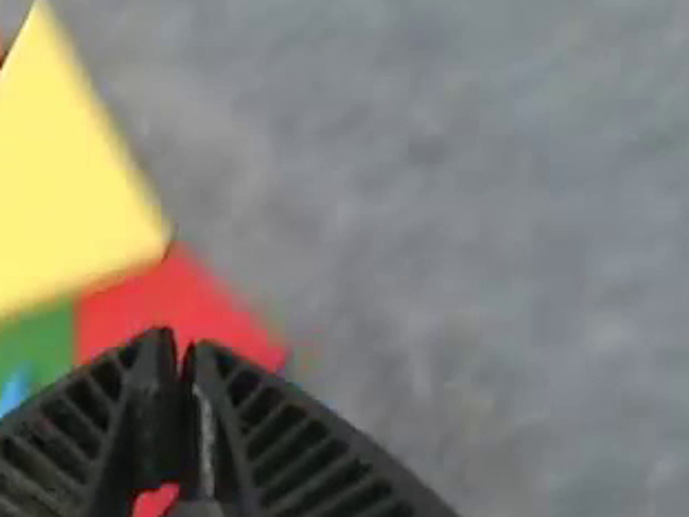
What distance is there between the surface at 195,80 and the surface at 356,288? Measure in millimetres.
Straight line: 66 mm.
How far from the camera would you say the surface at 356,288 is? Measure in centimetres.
Roughly 24.8 cm from the viewpoint.
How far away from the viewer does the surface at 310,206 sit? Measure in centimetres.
I'd estimate 25.1 cm.
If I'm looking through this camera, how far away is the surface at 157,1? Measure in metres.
About 0.253 m.
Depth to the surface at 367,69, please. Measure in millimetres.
Close to 275 mm.
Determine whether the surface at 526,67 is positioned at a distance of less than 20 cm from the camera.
No.
